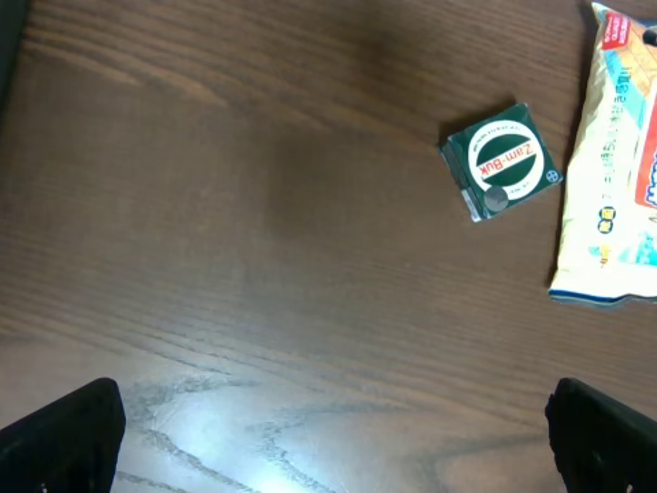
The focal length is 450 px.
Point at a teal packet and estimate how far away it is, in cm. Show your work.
Location: (497, 156)
Opposite edges: (457, 183), (540, 141)
Span in pixels = √((540 - 457)² + (183 - 141)²) = 93 px
Actual span ≈ 6.5 cm
Distance from the camera = focal length · actual span / span in pixels = 450 · 6.5 / 93 = 31.5 cm
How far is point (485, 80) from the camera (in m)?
0.334
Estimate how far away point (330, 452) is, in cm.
30.3
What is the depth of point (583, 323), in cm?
33.3
